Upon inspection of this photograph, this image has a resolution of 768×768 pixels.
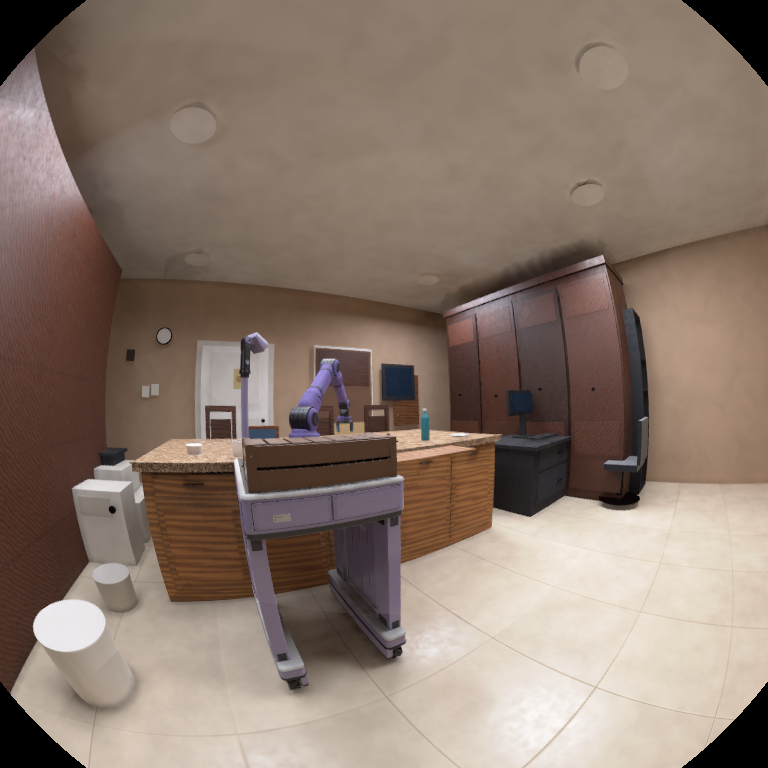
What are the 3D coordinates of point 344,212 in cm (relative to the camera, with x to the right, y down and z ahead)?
(-40.1, -174.0, 260.5)

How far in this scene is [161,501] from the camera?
3.880ft

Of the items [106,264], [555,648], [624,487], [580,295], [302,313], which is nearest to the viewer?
[555,648]

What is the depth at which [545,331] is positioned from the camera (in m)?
3.296

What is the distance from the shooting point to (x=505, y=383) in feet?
12.692

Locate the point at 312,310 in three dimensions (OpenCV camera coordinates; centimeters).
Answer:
(-118.6, -121.9, 465.8)

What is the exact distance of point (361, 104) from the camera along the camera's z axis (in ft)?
4.275

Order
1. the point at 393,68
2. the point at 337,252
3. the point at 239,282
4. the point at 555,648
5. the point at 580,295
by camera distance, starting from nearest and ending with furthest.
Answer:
the point at 555,648 → the point at 393,68 → the point at 580,295 → the point at 337,252 → the point at 239,282

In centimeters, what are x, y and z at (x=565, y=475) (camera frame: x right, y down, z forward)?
(219.4, 110.6, 295.2)

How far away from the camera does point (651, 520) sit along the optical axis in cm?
171.6

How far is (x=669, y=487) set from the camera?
2258 mm

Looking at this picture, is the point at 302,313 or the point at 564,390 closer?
the point at 564,390

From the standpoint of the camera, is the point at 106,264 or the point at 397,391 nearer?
the point at 106,264

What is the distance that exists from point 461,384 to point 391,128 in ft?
12.455

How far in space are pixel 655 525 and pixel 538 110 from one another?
3.479 metres

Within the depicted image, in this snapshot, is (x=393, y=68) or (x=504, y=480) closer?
(x=393, y=68)

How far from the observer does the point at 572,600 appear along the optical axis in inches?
44.56

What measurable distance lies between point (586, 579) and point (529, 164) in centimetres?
315.9

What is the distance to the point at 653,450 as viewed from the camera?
2.685 meters

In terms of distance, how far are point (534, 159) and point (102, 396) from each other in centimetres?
435.2

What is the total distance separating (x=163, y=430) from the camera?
3331 mm

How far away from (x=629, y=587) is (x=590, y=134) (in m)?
3.153

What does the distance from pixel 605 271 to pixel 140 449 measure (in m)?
6.474
